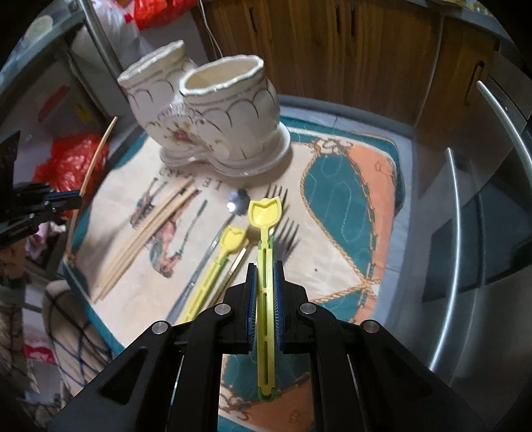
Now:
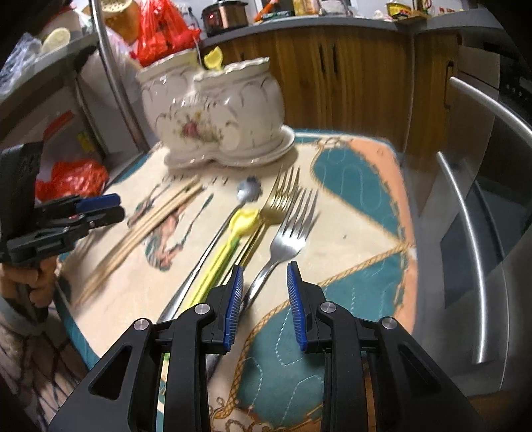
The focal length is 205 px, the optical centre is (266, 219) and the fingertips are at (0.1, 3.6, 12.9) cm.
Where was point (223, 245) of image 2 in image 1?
[214, 262]
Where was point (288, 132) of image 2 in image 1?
[283, 133]
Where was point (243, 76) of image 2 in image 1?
[231, 94]
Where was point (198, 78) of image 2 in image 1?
[184, 89]
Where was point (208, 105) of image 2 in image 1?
[195, 121]
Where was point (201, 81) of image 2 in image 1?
[186, 96]
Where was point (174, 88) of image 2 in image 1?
[160, 95]
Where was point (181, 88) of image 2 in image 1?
[168, 95]
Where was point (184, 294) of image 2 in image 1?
[183, 304]
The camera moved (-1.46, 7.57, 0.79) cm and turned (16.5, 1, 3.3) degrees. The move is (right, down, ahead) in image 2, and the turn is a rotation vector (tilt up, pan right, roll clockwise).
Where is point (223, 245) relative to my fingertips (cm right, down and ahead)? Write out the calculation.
Same point in image 1: (214, 262)
Lens distortion: small
Corrected for the turn = (214, 262) rotated by (-16.5, -1, -3.3) degrees = (209, 334)
Disparity in y = 334 − 245 = 89 px
Pixels from centre = 334 − 219 = 115 px
Depth = (focal length × move down − pixels from centre × move ahead) ÷ disparity = (205 × 7.57 − 115 × 0.79) ÷ 89 = (1551.85 − 90.85) ÷ 89 = 1461 ÷ 89 = 16.4 cm
Right of the camera = (x − centre x) × depth ÷ focal length = (223 − 266) × 16.4 ÷ 205 = -3.4 cm
Down from the camera = (y − centre y) × depth ÷ focal length = (245 − 219) × 16.4 ÷ 205 = 2.1 cm
Offset = (right, down, depth) − fingertips = (-3.4, 2.1, 16.4) − (0.1, 3.6, 12.9) = (-3.5, -1.5, 3.5) cm
Between the fingers? no
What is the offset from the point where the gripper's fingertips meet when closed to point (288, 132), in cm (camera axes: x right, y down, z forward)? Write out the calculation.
Same point in image 1: (283, 133)
Lens distortion: small
Corrected for the turn = (283, 133) rotated by (-16.5, -1, -3.3) degrees = (275, 196)
Disparity in y = 196 − 132 = 64 px
Pixels from centre = 196 − 219 = -23 px
Depth = (focal length × move down − pixels from centre × move ahead) ÷ disparity = (205 × 7.57 − (-23) × 0.79) ÷ 64 = (1551.85 − (-18.17)) ÷ 64 = 1570.02 ÷ 64 = 24.5 cm
Right of the camera ≈ 2.8 cm
Down from the camera ≈ -11.2 cm
Offset = (right, down, depth) − fingertips = (2.8, -11.2, 24.5) − (0.1, 3.6, 12.9) = (2.7, -14.8, 11.6) cm
Between the fingers? no
